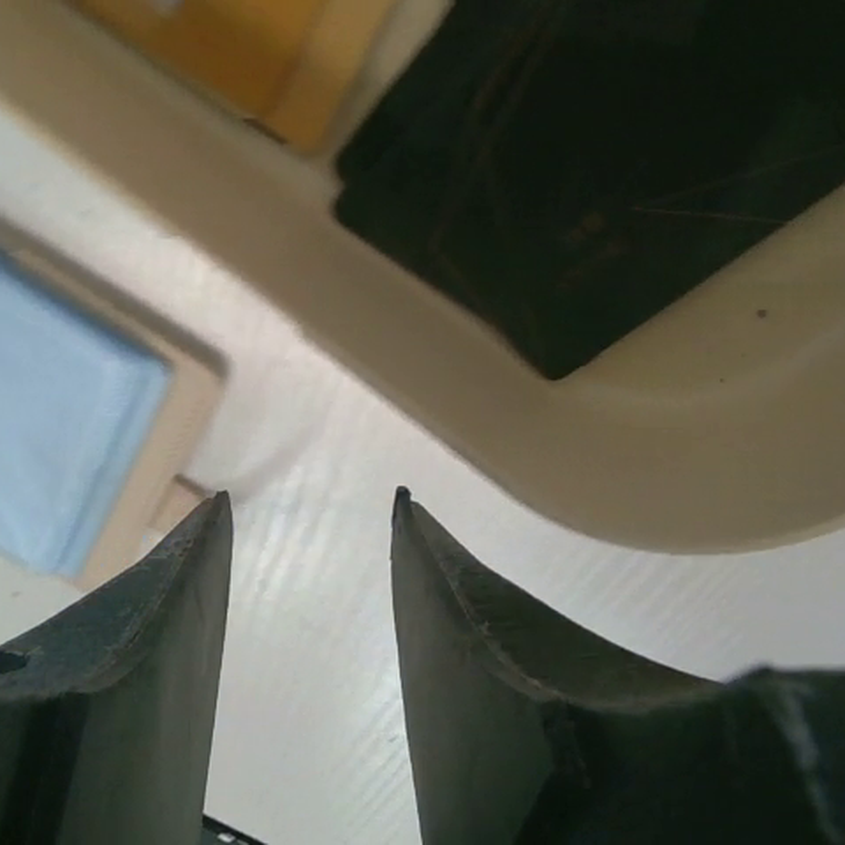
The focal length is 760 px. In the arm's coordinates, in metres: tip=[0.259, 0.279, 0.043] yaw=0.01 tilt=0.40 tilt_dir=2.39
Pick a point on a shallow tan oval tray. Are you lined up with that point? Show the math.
Shallow tan oval tray: pixel (620, 460)
Going straight down, the gripper lands at: (355, 411)
Offset right in the picture ~ 0.054 m
Offset up in the picture ~ 0.019 m, ignoring height (the point only appears below the landing spot because of the viewpoint)
Picture right, in the arm's axes = (cos(yaw), sin(yaw)) = (cos(0.01), sin(0.01)) = (1.000, 0.010)
Picture up, in the arm's axes = (-sin(yaw), cos(yaw)) = (-0.010, 1.000)
Move = offset right * picture right + offset up * picture up = 0.054 * (1.000, 0.010) + 0.019 * (-0.010, 1.000) = (0.054, 0.020) m
New position = tip + move = (0.259, 0.279) + (0.054, 0.020) = (0.313, 0.299) m
Distance to move = sqrt(0.054**2 + 0.020**2) = 0.058 m
Lined up (within 0.02 m)? 0.058 >= 0.02, so no
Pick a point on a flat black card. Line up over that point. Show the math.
Flat black card: pixel (690, 157)
Going straight down, the gripper lands at: (355, 411)
Offset right in the picture ~ 0.056 m
Offset up in the picture ~ 0.065 m
Picture right, in the arm's axes = (cos(yaw), sin(yaw)) = (cos(0.01), sin(0.01)) = (1.000, 0.010)
Picture up, in the arm's axes = (-sin(yaw), cos(yaw)) = (-0.010, 1.000)
Move = offset right * picture right + offset up * picture up = 0.056 * (1.000, 0.010) + 0.065 * (-0.010, 1.000) = (0.055, 0.066) m
New position = tip + move = (0.259, 0.279) + (0.055, 0.066) = (0.314, 0.345) m
Distance to move = sqrt(0.055**2 + 0.066**2) = 0.086 m
Lined up before the move (within 0.02 m)? 0.086 >= 0.02, so no
